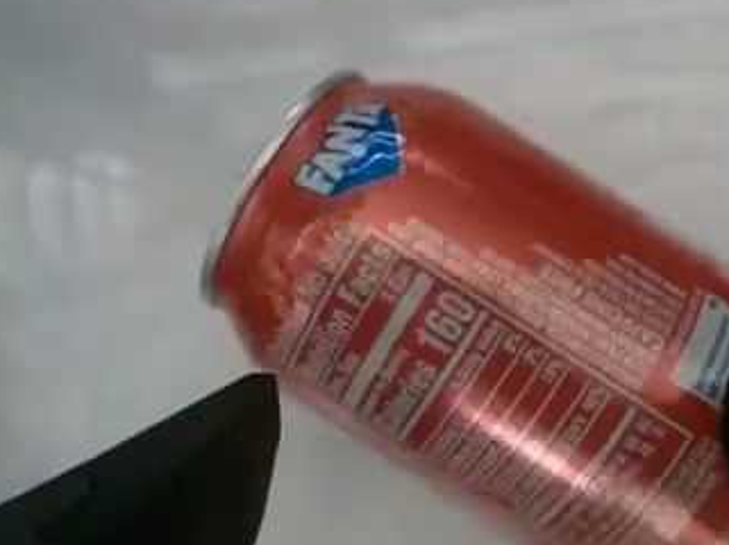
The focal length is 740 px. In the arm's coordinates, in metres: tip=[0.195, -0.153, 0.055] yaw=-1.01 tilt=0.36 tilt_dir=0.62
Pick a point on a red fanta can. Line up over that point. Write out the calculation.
Red fanta can: at (548, 362)
Going straight down, the gripper lands at: (499, 403)
Offset right in the picture ~ 0.007 m
Offset up in the picture ~ 0.007 m
Picture right, in the arm's axes = (cos(yaw), sin(yaw)) = (cos(-1.01), sin(-1.01)) = (0.532, -0.847)
Picture up, in the arm's axes = (-sin(yaw), cos(yaw)) = (0.847, 0.532)
Move = offset right * picture right + offset up * picture up = 0.007 * (0.532, -0.847) + 0.007 * (0.847, 0.532) = (0.010, -0.002) m
Goal = tip + move = (0.195, -0.153) + (0.010, -0.002) = (0.205, -0.155) m
Distance to move = sqrt(0.010**2 + (-0.002)**2) = 0.010 m
Lined up already (within 0.02 m)? 0.010 < 0.02, so yes
